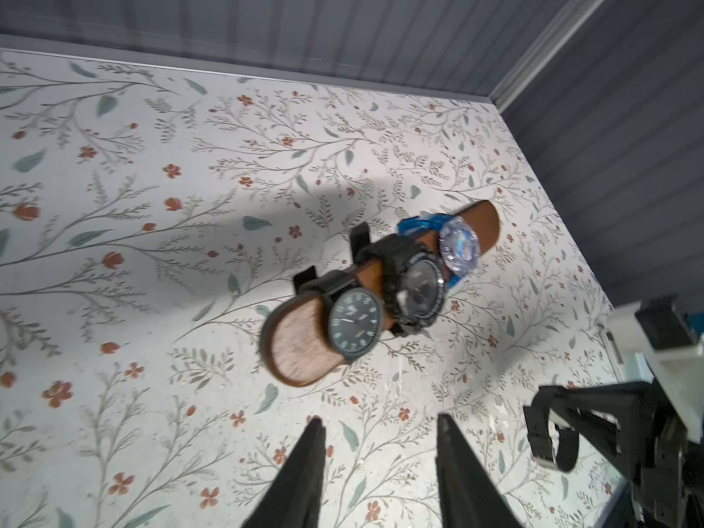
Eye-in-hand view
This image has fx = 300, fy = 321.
the surface at 654,186 z distance from camera: 53.1 centimeters
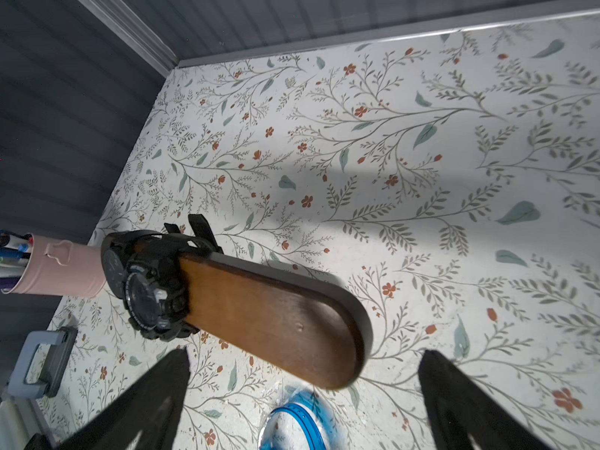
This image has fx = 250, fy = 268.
the surface at 424,96 z distance from camera: 29.5 centimeters
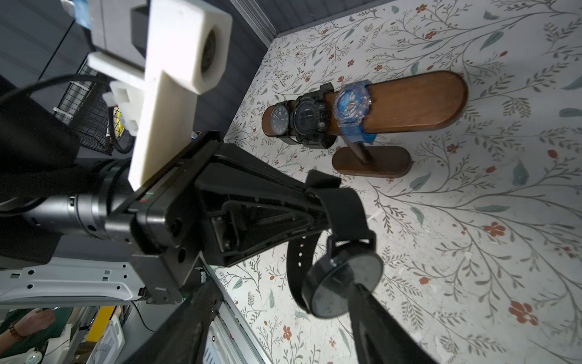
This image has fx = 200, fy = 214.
the surface at 473,88 z distance from camera: 29.3 centimeters
